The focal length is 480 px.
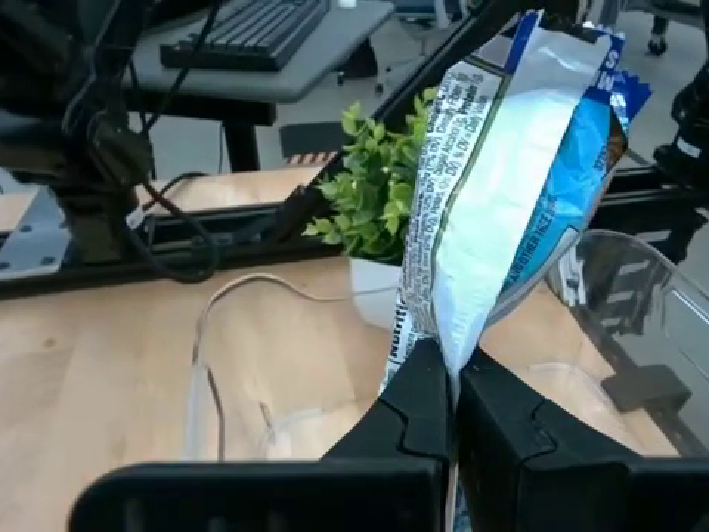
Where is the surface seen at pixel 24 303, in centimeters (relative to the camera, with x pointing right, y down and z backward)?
(-27.0, 3.1, -41.4)

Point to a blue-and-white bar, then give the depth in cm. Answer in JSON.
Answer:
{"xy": [517, 178], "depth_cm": 9.6}

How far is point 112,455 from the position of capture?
29.9 centimetres

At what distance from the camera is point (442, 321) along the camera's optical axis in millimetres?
95

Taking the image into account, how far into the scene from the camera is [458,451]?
3.35 inches

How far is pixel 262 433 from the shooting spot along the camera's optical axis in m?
0.31

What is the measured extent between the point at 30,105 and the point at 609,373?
1.377 ft

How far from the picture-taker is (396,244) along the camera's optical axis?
1.024 ft

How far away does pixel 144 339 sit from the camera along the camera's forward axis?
0.38m

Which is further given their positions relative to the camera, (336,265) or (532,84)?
(336,265)

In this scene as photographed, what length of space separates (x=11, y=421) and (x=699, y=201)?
2.170 ft

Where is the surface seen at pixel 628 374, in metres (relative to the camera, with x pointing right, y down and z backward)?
(0.184, 0.073, -0.304)

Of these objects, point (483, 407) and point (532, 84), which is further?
point (532, 84)

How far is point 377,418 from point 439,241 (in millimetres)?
43

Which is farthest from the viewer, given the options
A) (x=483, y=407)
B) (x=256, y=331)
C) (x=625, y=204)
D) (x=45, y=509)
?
(x=625, y=204)

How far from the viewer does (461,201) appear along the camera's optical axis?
0.10 metres

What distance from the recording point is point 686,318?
0.829ft

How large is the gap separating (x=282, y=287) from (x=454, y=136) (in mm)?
332
